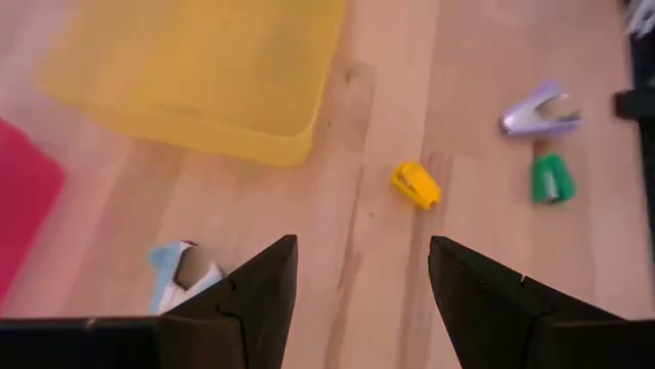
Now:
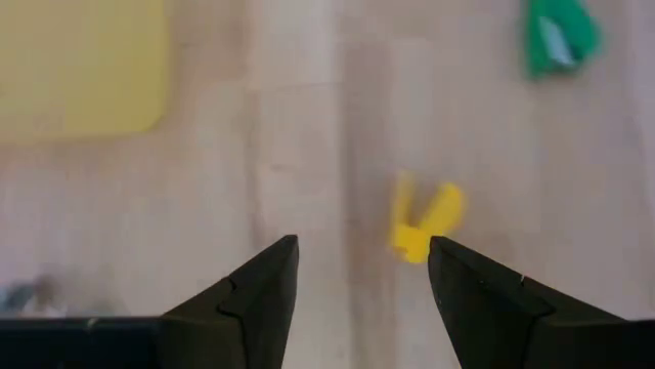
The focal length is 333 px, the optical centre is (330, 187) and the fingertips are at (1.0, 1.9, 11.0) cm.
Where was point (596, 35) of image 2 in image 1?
[572, 186]
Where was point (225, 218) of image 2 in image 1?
[329, 237]
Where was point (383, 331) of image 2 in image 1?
[420, 339]
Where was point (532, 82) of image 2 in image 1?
[532, 206]
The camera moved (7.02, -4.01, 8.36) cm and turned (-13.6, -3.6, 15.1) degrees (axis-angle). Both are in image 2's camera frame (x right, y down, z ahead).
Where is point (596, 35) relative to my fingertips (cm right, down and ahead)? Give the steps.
In image 1: (572, 186)
Lens distortion: small
Without the rotation = (572, 186) rotated by (13.6, 3.6, -15.1) degrees = (599, 30)
Parallax in y = 30 - 35 = -5 px, too small to triangulate
Estimated depth: about 14.4 cm
Right of the camera: about 11.7 cm
Down from the camera: about -6.7 cm
From the fingertips = (right, down, depth) - fingertips = (11.7, -6.7, 14.4) - (1.0, 1.9, 11.0) = (10.7, -8.6, 3.4) cm
Is that point where the fingertips would close? no
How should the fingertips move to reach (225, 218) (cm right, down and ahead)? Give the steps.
In image 1: (329, 237)
Lens distortion: small
Without the rotation = (329, 237) rotated by (13.6, 3.6, -15.1) degrees = (352, 154)
Parallax in x = 352 - 225 = 127 px
Pixels from centre = 352 - 330 = 22 px
Depth = (focal length * move right - pixels from centre * move ahead) / parallax = (333 * 7.02 - 22 * 8.36) / 127 = (2337.66 - 183.92) / 127 = 2153.74 / 127 = 17.0 cm
Right of the camera = (x - centre x) * depth / focal length = (225 - 330) * 17.0 / 333 = -5.4 cm
Down from the camera = (y - centre y) * depth / focal length = (218 - 187) * 17.0 / 333 = 1.6 cm
From the fingertips = (right, down, depth) - fingertips = (-5.4, 1.6, 17.0) - (1.0, 1.9, 11.0) = (-6.4, -0.3, 6.0) cm
Is that point where the fingertips would close? no
